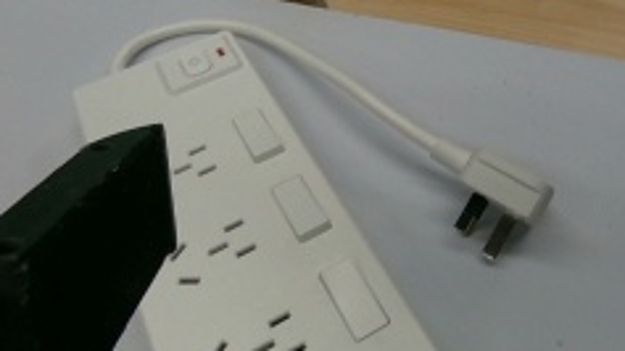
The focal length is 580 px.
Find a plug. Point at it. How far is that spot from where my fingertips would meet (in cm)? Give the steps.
Where the fingertips would meet: at (413, 143), depth ≈ 11.2 cm
Plug: at (507, 186), depth ≈ 22.5 cm
Forward = object depth − fingertip depth = 22.5 − 11.2 = 11.3 cm
Right of the fingertips ≈ 4.6 cm
Down from the fingertips ≈ 2.3 cm
Total distance = √(forward² + right² + down²) = √(11.3² + 4.6² + 2.3²) = 12.4 cm
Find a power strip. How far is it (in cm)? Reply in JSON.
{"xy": [294, 344], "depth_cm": 19.7}
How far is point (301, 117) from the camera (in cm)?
29.6
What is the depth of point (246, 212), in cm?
23.2
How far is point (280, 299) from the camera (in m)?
0.207
